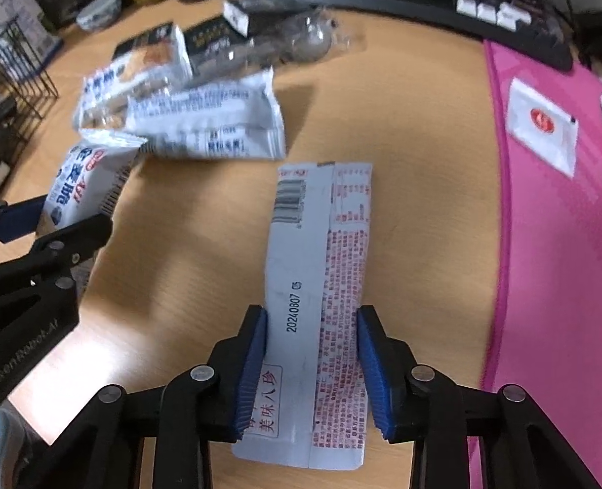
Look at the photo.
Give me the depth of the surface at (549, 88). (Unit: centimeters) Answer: I'd estimate 16.7 cm.
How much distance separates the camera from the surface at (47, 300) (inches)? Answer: Close to 2.9 in.
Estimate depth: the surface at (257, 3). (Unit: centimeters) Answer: The depth is 17.9 cm.
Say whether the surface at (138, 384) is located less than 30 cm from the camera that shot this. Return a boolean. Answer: true
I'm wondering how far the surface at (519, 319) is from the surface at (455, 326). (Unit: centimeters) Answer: The distance is about 3.7 cm.
